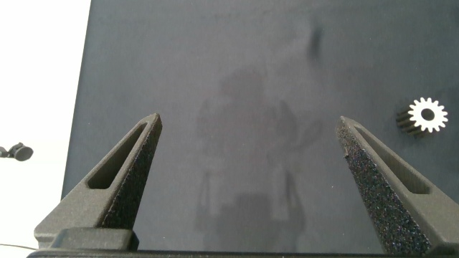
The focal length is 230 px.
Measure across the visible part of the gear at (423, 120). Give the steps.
Physical size ~ 3.6 cm
Edges: (411, 105), (432, 130)
Size in the image = sqrt((432 - 411)**2 + (130 - 105)**2) = 33 px
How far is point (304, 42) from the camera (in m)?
0.337
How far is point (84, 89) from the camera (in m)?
0.346
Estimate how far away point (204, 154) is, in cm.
30.9
